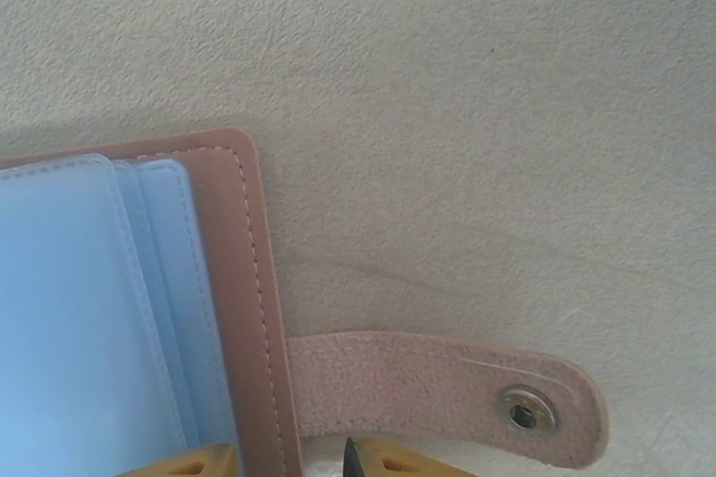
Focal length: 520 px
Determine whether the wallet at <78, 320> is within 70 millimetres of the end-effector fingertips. Yes
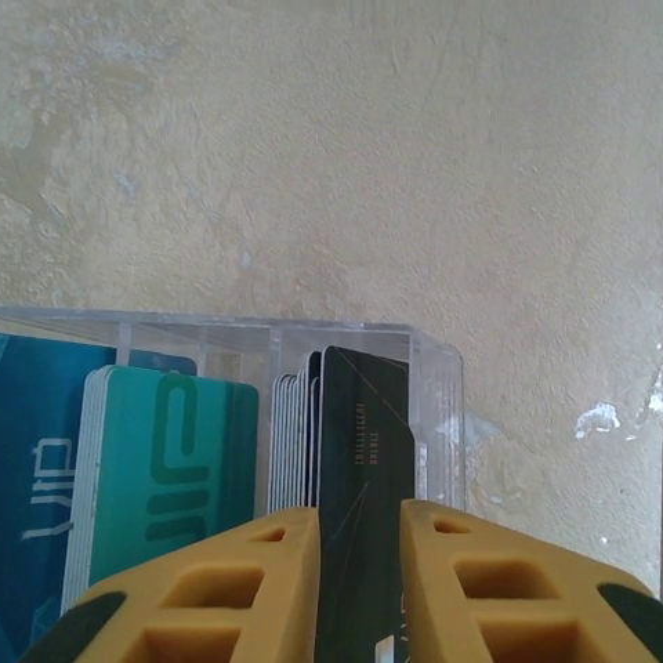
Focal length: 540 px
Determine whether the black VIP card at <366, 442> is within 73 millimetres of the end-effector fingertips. Yes
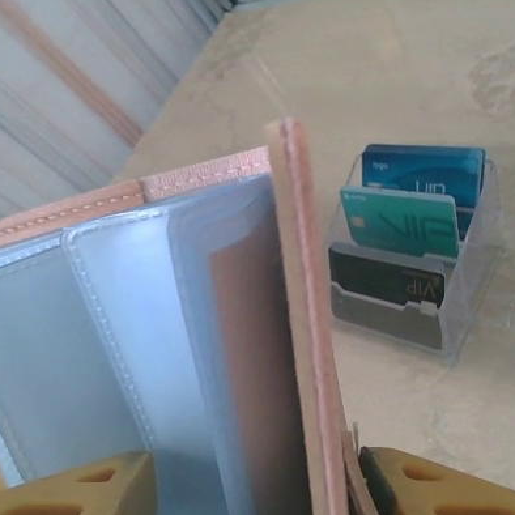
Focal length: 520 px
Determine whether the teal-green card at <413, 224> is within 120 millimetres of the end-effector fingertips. No
